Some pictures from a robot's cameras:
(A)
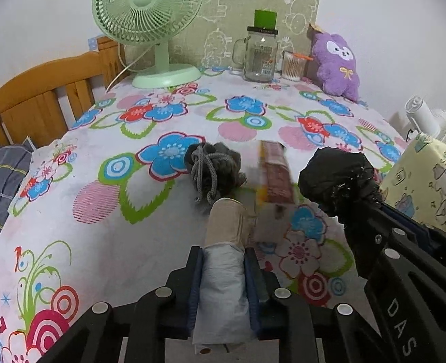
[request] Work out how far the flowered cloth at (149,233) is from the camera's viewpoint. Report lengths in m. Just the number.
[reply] 0.167
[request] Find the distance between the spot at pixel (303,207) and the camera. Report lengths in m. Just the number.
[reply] 0.193
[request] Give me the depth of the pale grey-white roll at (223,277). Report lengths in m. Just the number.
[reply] 0.097
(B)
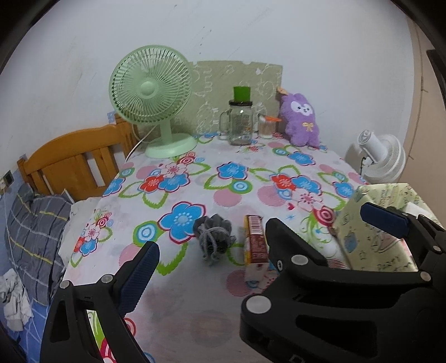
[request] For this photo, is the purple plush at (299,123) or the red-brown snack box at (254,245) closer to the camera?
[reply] red-brown snack box
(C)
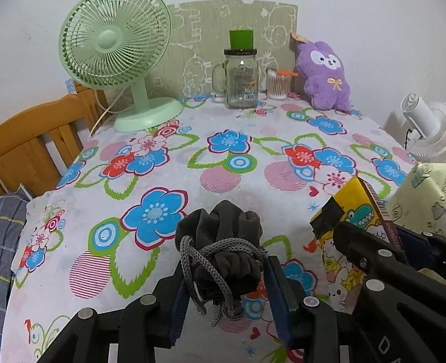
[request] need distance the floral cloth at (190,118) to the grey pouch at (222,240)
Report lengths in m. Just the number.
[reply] 0.394
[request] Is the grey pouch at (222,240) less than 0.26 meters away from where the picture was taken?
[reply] yes
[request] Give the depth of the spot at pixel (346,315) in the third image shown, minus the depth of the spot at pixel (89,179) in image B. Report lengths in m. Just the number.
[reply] -0.577
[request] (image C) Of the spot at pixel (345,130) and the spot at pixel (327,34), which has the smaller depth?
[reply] spot at pixel (345,130)
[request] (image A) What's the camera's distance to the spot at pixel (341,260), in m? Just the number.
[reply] 0.152
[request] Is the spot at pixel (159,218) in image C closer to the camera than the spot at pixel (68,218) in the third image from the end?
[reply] no
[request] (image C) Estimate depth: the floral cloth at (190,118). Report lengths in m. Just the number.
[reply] 0.454
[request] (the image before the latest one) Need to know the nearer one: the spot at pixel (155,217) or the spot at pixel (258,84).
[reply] spot at pixel (155,217)
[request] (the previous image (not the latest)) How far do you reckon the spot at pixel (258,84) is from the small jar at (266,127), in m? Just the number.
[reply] 0.177
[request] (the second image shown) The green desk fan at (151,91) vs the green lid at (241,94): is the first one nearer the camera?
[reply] yes
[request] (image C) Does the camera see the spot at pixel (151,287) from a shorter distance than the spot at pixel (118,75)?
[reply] yes
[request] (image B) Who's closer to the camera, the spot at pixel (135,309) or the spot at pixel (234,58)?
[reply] spot at pixel (135,309)
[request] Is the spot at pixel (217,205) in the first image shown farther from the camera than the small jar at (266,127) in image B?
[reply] no
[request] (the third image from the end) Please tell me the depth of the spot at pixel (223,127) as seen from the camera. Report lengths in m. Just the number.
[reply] 0.295
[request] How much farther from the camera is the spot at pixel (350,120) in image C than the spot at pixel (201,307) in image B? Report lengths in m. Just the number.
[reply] 0.267
